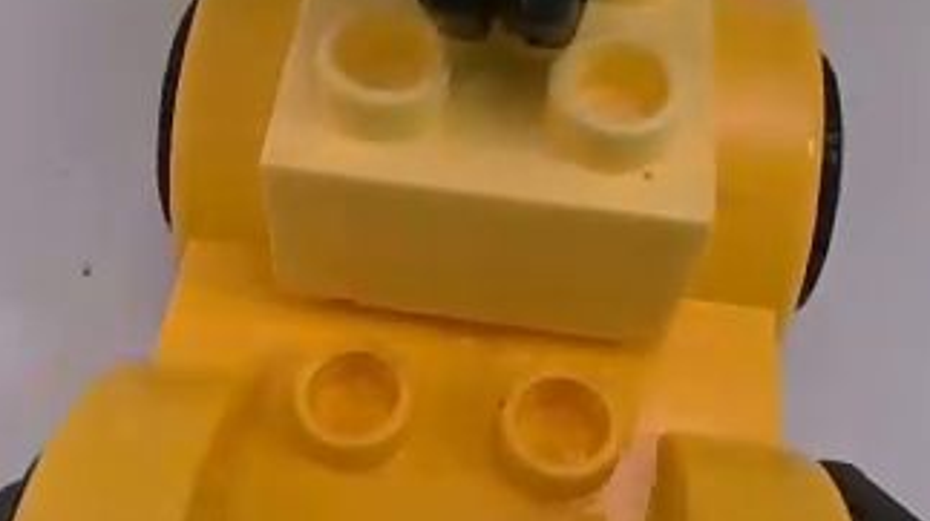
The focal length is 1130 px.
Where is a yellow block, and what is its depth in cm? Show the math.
Position in the image: (496, 182)
Opposite edges: (283, 68), (710, 118)
Apparent size = sqrt((710 - 283)**2 + (118 - 68)**2) = 430 px
Real size ~ 3.2 cm
Depth = focal length * real size / apparent size = 1130 * 3.2 / 430 = 8.4 cm
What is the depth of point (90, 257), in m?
0.121
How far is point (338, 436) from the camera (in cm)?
8.5
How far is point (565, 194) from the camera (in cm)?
8.0
